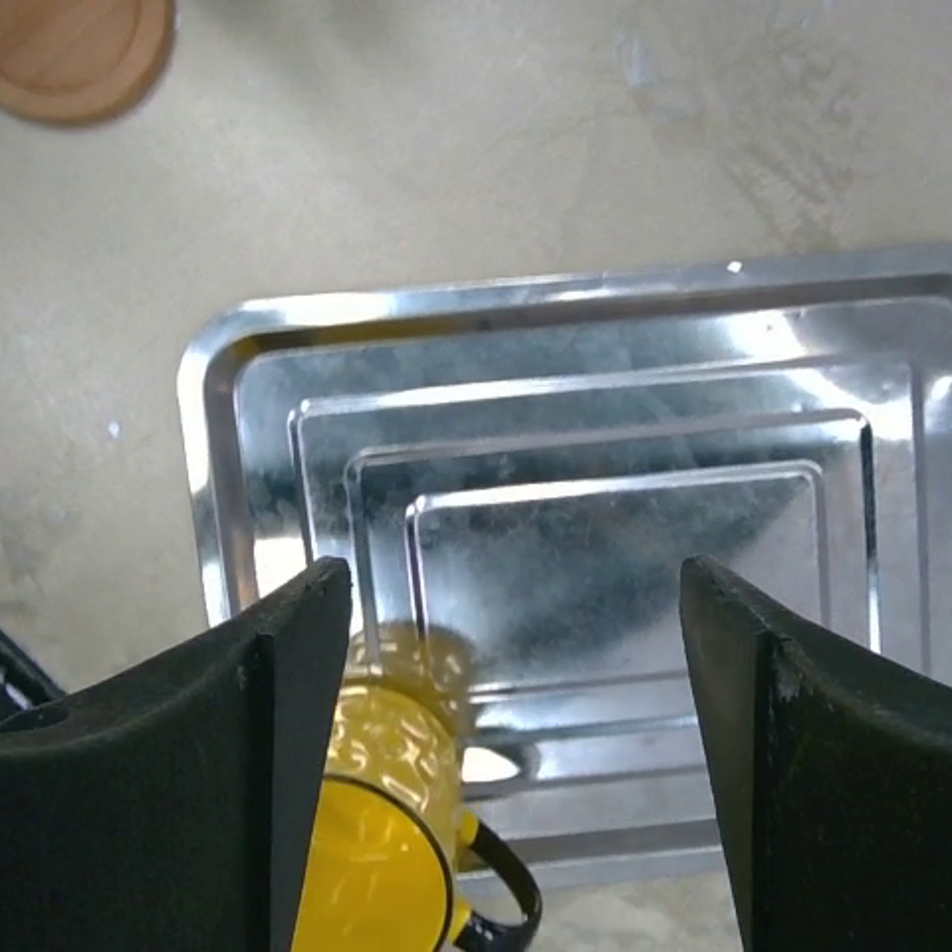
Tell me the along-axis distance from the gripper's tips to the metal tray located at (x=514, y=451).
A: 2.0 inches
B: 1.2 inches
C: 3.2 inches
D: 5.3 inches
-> D: 5.3 inches
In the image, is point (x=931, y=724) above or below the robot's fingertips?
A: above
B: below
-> B: below
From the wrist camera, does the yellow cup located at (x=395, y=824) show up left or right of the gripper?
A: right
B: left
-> B: left
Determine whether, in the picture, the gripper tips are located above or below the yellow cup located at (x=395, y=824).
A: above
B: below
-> A: above
